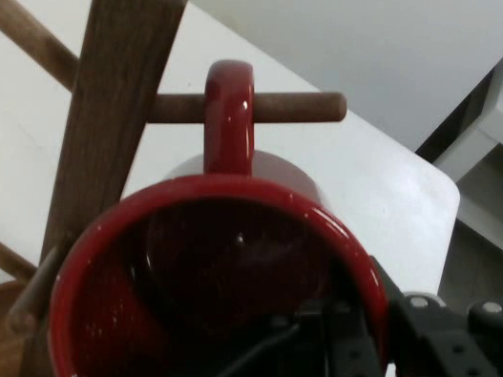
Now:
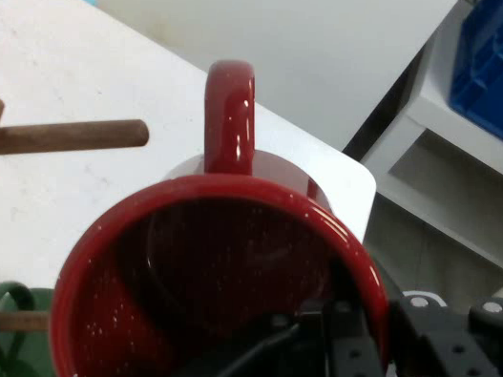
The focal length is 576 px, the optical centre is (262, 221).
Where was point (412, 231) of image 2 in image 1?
[469, 248]
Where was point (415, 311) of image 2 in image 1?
on the gripper
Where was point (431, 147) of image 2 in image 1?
[501, 163]
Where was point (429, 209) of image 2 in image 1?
[493, 227]
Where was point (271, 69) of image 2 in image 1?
[342, 73]
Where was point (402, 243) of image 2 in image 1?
[458, 260]
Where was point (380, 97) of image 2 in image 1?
[452, 108]
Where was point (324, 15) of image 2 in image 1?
[403, 22]
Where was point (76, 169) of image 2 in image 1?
[168, 160]
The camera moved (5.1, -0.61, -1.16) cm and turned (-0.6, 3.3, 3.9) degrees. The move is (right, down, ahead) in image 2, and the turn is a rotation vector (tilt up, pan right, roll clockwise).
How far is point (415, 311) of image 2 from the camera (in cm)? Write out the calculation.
In image 1: it moves with the camera, so can't triangulate
Depth ≈ 14.7 cm
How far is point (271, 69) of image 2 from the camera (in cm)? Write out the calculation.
In image 1: (342, 73)
Lens distortion: small
Without the rotation = (342, 73) rotated by (0.6, -3.3, -3.9) degrees = (298, 63)
Parallax in x = 298 − 271 = 27 px
Pixels from centre = 298 − 262 = 36 px
Depth = (focal length × move right − pixels from centre × move ahead) ÷ parallax = (576 × 5.1 − 36 × (-1.16)) ÷ 27 = (2937.6 − (-41.76)) ÷ 27 = 2979.36 ÷ 27 = 110.3 cm
